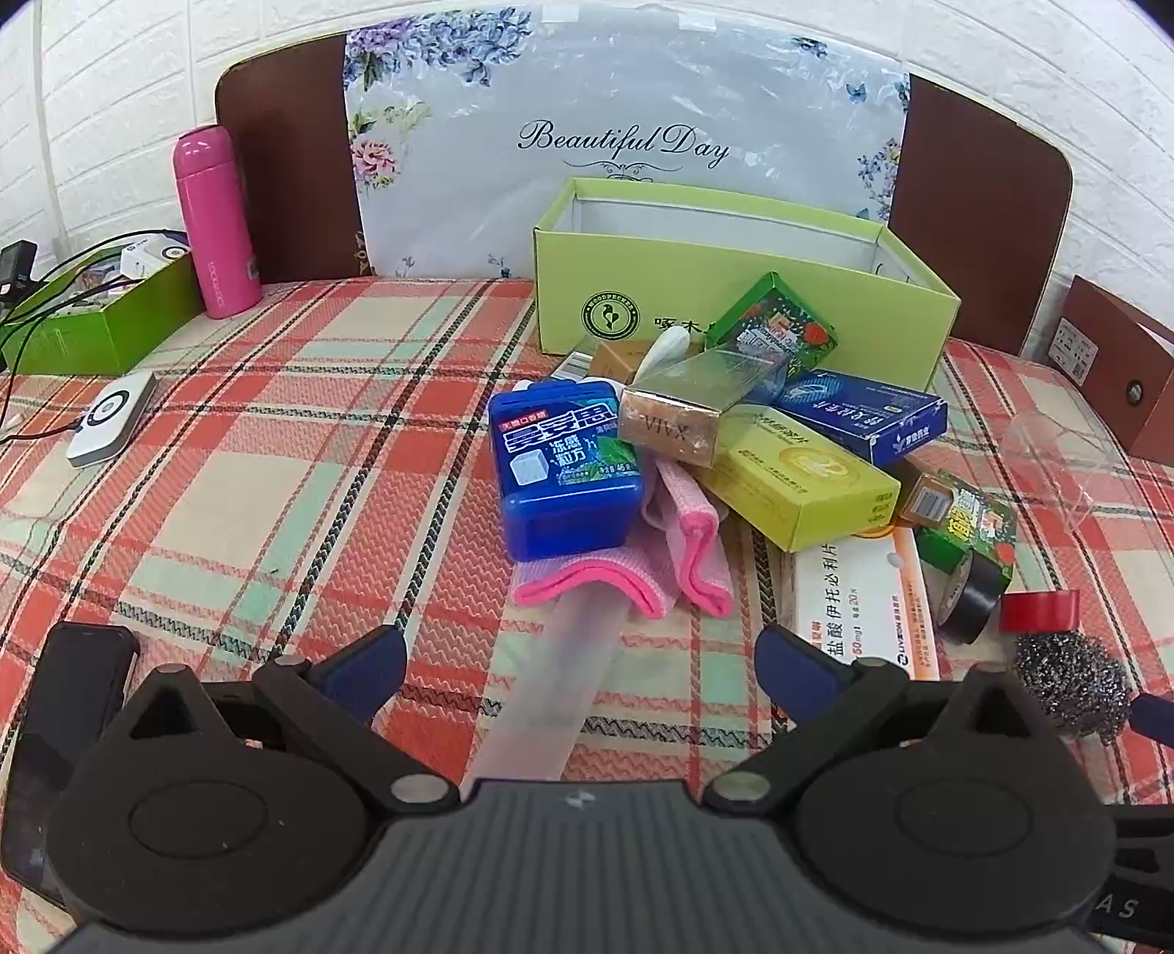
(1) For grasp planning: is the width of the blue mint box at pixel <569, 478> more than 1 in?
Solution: yes
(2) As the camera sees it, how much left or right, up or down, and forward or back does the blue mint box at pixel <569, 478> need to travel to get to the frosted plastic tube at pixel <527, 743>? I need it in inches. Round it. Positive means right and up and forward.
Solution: -1, -4, -1
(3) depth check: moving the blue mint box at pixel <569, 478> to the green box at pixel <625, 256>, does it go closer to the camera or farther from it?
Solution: farther
